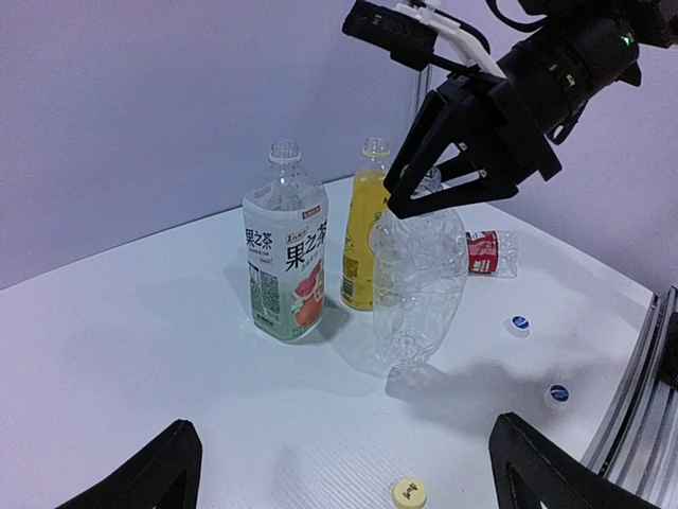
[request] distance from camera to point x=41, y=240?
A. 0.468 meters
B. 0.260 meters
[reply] A
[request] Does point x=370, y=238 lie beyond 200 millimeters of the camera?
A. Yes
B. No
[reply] A
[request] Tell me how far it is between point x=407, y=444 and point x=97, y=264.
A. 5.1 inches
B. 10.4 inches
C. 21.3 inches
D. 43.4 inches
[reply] C
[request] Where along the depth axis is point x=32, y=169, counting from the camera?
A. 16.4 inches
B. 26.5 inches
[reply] A
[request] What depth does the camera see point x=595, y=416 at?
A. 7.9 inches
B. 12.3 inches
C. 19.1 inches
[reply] B
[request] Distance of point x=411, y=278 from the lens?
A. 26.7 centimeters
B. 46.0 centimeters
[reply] A
